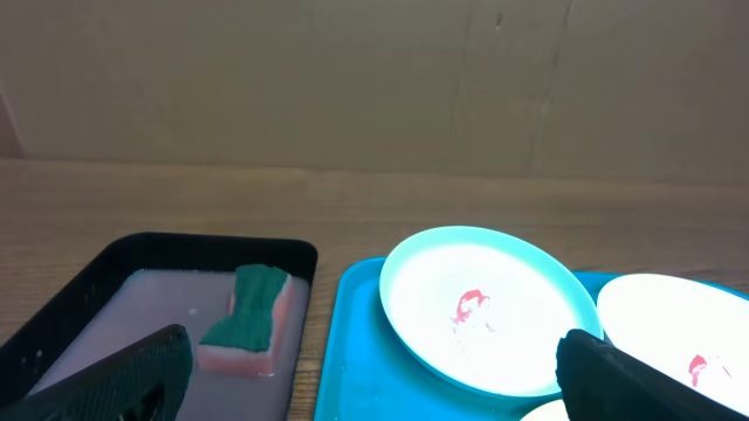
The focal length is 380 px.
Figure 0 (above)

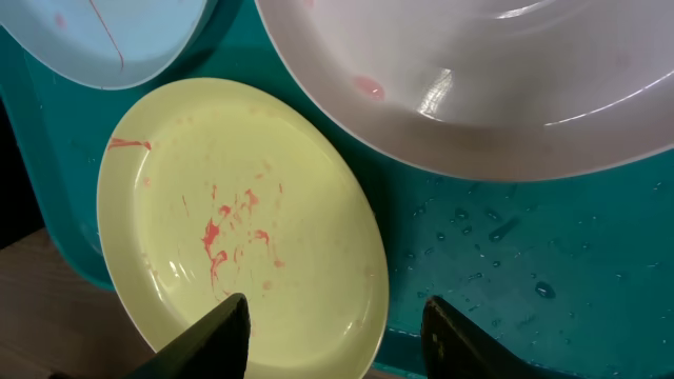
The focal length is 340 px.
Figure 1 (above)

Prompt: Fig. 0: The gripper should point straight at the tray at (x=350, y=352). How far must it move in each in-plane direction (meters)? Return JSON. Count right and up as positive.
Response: {"right_m": -0.020, "up_m": -0.158}

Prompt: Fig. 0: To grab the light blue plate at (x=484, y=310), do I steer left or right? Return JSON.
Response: {"estimate": "right"}

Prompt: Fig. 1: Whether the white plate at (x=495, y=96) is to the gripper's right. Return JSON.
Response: {"estimate": true}

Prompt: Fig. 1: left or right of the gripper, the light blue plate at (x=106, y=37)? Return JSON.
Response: {"estimate": "left"}

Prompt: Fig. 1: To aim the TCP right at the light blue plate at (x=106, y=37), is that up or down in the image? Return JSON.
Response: {"estimate": "up"}

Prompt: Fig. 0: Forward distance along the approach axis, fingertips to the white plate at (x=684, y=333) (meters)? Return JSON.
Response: {"estimate_m": 0.182}

